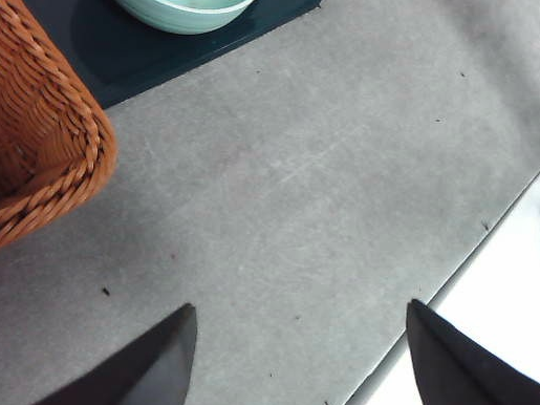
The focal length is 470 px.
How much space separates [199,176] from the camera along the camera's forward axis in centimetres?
32.9

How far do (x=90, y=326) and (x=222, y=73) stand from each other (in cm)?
19.9

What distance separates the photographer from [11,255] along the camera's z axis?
0.894ft

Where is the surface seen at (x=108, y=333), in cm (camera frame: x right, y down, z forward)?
(-9.1, 7.4, 27.8)

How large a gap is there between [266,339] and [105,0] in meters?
0.258

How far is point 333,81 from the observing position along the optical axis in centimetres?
40.5

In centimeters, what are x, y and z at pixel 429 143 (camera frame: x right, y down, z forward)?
(14.6, -5.4, 42.7)

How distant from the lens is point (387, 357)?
34.3 centimetres

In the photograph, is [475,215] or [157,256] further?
[475,215]

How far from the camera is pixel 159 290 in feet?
0.973

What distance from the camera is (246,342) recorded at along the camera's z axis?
30.7 cm

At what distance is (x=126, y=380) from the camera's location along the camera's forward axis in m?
0.087

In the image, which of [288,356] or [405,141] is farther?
[405,141]

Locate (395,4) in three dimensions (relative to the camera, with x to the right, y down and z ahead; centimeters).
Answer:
(12.5, -19.7, 46.9)

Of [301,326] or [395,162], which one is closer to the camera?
[301,326]

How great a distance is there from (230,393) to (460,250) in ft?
0.753

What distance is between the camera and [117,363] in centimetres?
9.3

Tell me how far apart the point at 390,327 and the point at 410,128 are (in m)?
0.180

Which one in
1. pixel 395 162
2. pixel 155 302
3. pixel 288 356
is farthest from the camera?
pixel 395 162

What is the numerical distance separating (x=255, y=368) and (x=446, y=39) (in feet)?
1.245

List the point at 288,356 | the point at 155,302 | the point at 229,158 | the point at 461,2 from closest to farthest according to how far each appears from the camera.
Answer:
the point at 155,302 → the point at 288,356 → the point at 229,158 → the point at 461,2

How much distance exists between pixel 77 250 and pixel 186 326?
0.197 meters

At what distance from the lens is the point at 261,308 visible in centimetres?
31.7
